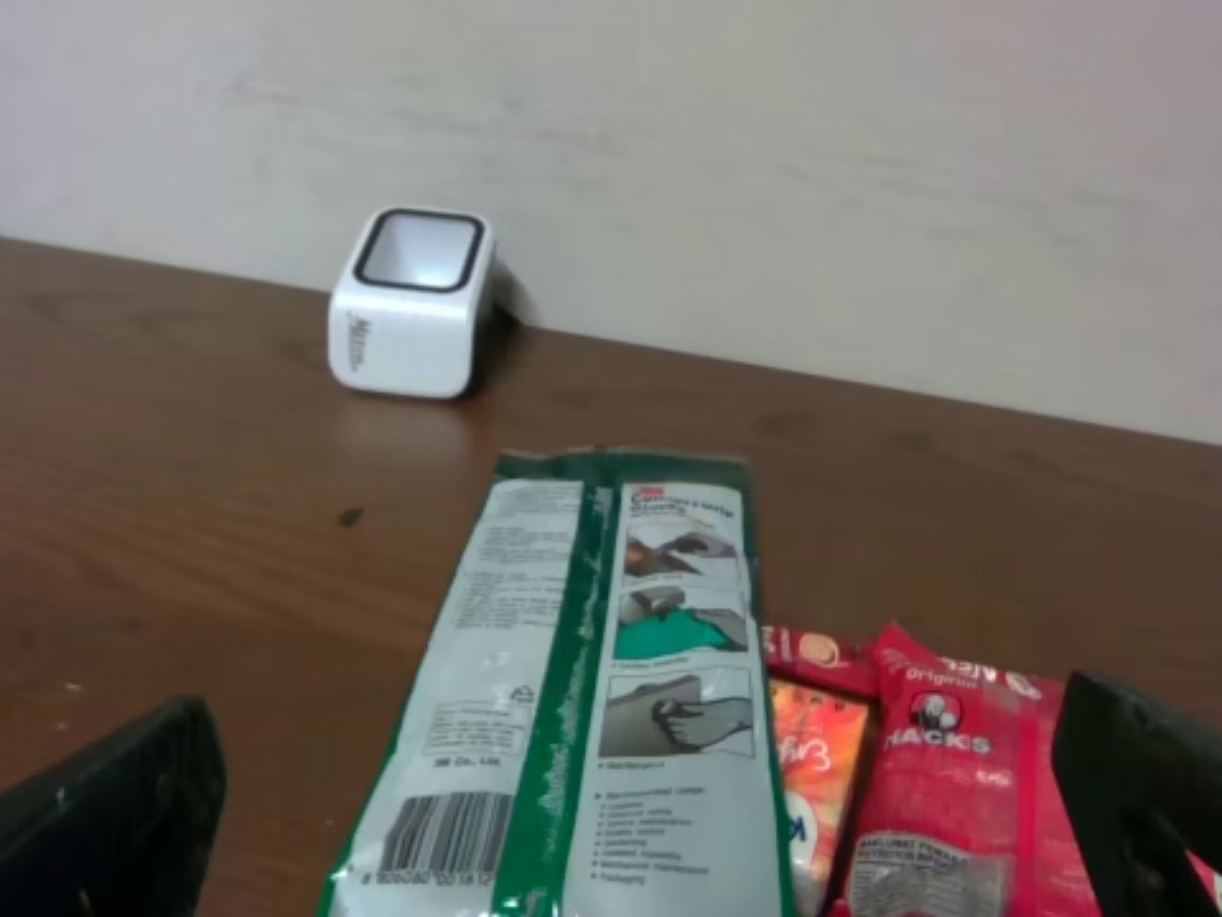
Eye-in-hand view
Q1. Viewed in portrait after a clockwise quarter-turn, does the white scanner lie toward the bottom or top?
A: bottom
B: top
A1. B: top

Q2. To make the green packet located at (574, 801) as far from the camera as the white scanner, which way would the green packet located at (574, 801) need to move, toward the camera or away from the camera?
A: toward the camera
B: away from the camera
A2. B: away from the camera

